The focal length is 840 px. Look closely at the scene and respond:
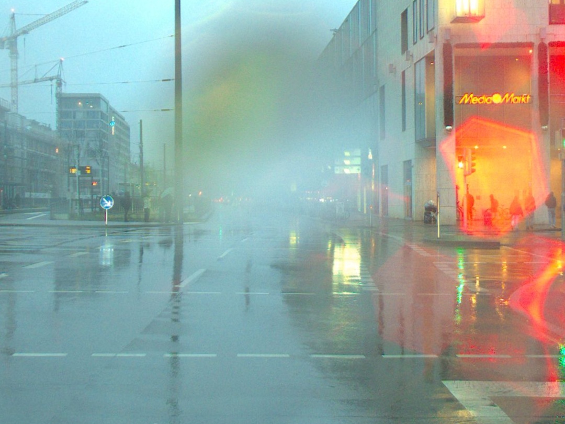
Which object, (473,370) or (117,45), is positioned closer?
(473,370)

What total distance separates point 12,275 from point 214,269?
380 cm

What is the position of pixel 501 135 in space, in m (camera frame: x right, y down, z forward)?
(12.63, -4.21, 48.57)

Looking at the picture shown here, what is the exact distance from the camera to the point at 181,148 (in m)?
45.6

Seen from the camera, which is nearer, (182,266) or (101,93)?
(101,93)

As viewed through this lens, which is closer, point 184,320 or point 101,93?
point 184,320

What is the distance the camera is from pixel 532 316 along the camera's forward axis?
11034 millimetres

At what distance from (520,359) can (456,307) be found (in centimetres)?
3812

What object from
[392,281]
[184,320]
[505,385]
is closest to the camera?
[505,385]

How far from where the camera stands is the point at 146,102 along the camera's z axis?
39.2m

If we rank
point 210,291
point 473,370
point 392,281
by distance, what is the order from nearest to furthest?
point 473,370, point 210,291, point 392,281

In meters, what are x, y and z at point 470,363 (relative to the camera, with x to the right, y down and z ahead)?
(1.69, 1.30, 7.61)

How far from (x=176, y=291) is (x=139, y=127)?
27400mm

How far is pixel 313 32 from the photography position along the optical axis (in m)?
55.9

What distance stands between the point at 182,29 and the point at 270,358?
1548 inches

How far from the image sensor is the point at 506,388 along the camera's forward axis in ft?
22.2

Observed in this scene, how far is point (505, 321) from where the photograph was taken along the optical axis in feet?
34.7

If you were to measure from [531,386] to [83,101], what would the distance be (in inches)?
1343

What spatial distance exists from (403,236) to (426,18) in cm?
1471

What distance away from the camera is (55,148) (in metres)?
38.6

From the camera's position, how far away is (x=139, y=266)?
130ft

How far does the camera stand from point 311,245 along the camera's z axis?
5712cm

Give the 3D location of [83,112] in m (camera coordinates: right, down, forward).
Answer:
(-9.12, -4.37, 38.75)
